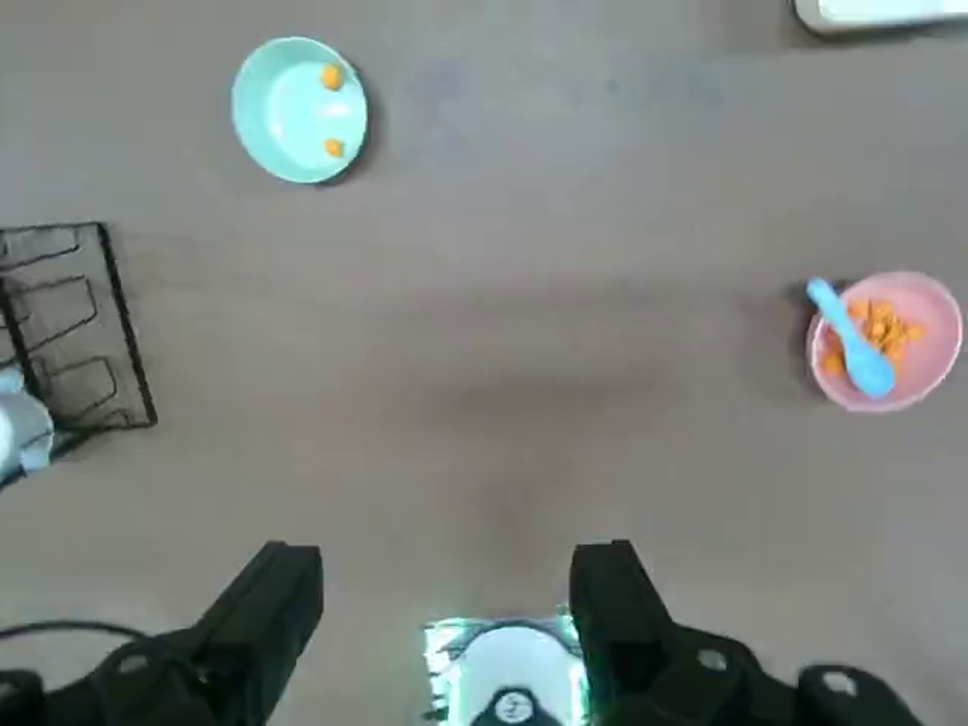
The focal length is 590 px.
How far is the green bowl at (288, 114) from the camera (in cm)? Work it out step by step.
Actual size ≈ 11.9 cm
Opposite edges: (232, 110), (366, 110)
Apparent size = 366 − 232 = 134 px
Depth = focal length × actual size / apparent size = 590 × 11.9 / 134 = 52.4 cm
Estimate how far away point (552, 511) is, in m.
0.68
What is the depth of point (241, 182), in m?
0.58
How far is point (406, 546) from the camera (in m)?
0.71
